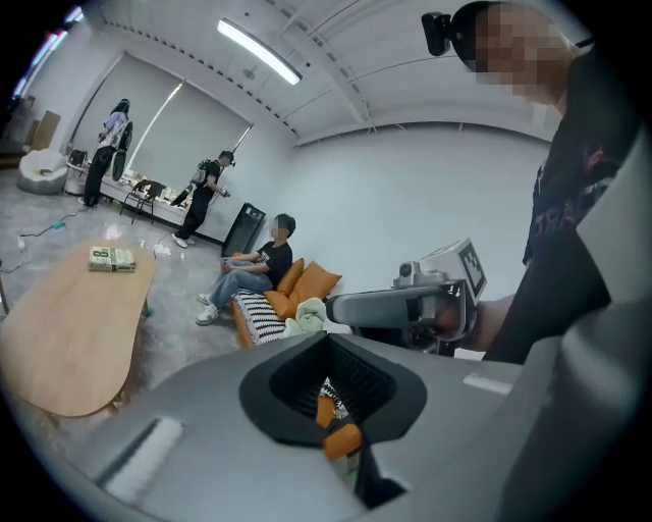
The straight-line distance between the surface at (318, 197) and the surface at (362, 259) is 1.17 metres.
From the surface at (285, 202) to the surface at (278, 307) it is 2.03 metres.
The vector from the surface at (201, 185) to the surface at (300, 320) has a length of 2.45 metres.
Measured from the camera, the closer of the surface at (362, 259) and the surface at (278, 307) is the surface at (278, 307).
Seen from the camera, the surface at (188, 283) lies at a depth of 1.33 metres.
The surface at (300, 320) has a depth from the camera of 1.00 metres.
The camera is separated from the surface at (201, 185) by 1.83 metres.
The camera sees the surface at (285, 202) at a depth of 2.57 metres.
